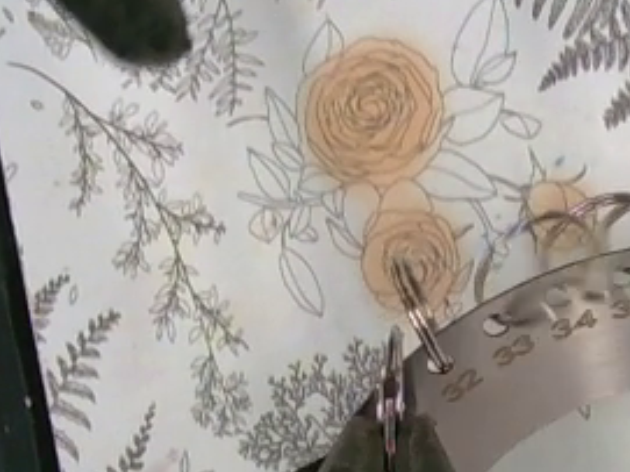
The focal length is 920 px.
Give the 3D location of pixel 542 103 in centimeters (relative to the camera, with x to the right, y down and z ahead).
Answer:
(5.8, -3.3, 23.1)

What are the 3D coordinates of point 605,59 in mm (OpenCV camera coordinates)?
(73, -44, 227)

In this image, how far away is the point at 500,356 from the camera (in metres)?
0.151

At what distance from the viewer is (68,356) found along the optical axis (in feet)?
0.882

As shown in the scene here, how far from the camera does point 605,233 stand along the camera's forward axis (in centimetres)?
22.1

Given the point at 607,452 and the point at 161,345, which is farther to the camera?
the point at 161,345

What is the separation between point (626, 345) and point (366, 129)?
0.364ft

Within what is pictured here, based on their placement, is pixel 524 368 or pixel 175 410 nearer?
pixel 524 368

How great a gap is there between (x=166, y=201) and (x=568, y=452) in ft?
0.426

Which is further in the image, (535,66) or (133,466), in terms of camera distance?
(133,466)

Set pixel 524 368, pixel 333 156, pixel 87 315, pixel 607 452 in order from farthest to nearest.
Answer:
pixel 87 315
pixel 333 156
pixel 607 452
pixel 524 368

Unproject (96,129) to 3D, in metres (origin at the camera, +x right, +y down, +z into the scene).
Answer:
(-0.063, -0.030, 0.275)

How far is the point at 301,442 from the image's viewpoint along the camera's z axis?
0.792ft

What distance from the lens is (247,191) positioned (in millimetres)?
256

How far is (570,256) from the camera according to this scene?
22.3 centimetres

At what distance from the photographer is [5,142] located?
0.934 feet

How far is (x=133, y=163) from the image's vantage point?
0.269 metres

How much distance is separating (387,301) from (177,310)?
0.199 feet

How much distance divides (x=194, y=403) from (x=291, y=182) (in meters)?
0.066

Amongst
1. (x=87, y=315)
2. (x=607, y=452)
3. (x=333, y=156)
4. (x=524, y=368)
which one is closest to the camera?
(x=524, y=368)

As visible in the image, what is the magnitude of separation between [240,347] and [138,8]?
193 mm

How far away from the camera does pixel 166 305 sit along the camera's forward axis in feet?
0.854

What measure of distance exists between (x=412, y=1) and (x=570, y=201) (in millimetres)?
68
